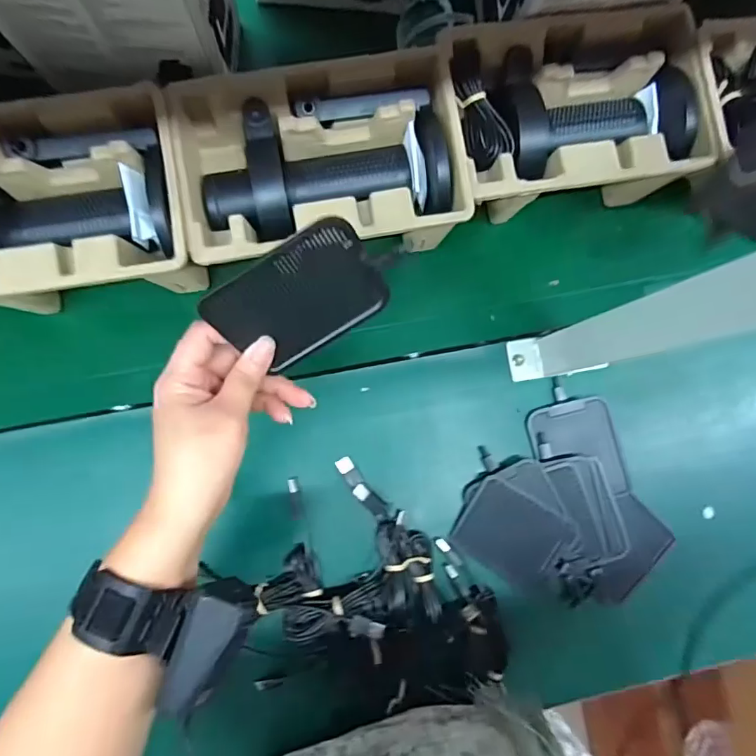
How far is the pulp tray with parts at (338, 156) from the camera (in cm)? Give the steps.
Edges: (178, 185), (462, 146)
Real size ≈ 23.9 cm
Size in pixels = √((462 - 178)² + (185 - 146)²) = 287 px
Focal length ≈ 500 px
Distance from the camera = focal length × real size / size in pixels = 500 × 23.9 / 287 = 41.6 cm
